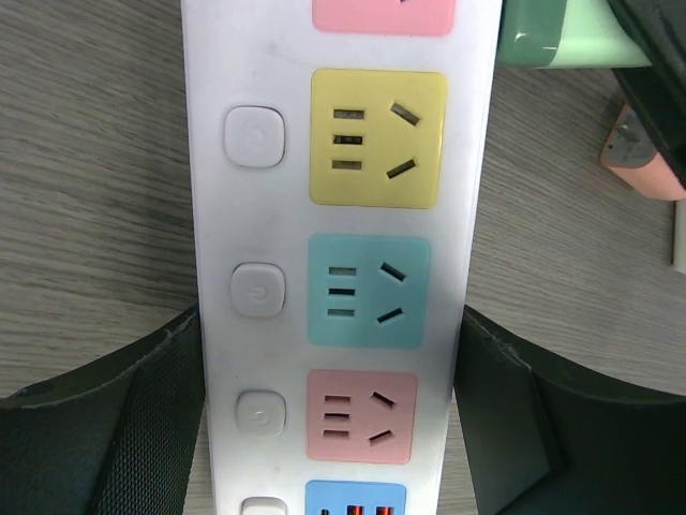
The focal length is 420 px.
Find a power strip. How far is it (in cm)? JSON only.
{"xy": [339, 113], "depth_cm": 10.5}
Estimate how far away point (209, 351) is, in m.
0.124
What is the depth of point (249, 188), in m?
0.111
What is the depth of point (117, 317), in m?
0.139
